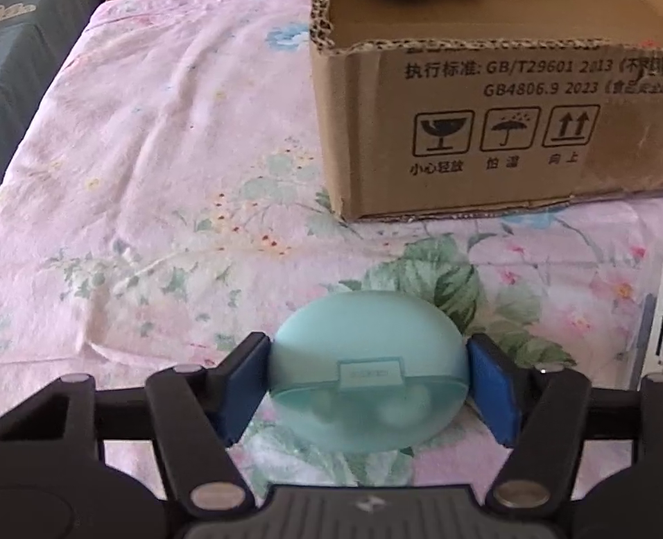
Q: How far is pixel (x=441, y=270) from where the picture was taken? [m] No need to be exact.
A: Roughly 0.18 m
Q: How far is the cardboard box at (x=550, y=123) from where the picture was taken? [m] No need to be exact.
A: Roughly 0.16 m
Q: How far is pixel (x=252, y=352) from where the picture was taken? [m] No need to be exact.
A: Roughly 0.13 m
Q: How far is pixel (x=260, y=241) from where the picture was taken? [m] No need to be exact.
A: Roughly 0.20 m
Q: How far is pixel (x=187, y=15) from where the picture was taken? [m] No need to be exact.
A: Roughly 0.32 m
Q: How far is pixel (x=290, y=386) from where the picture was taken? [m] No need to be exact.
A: Roughly 0.13 m
